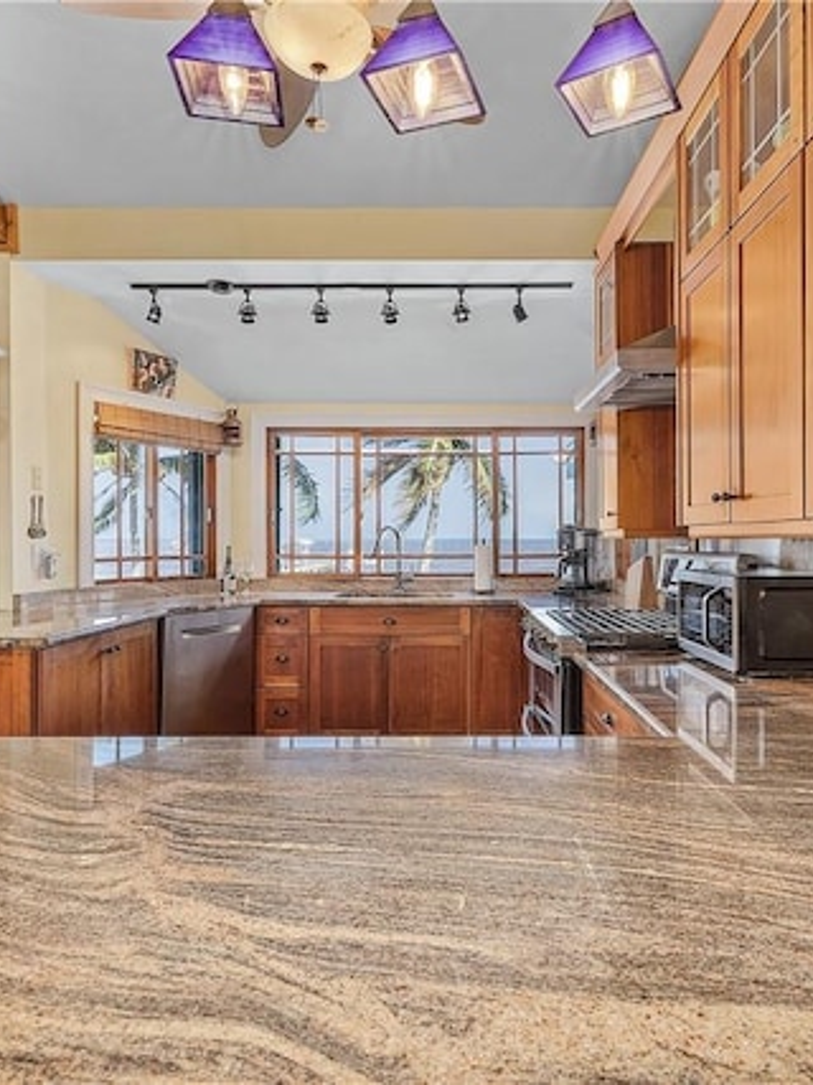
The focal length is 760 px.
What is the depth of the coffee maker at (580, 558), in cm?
427.7
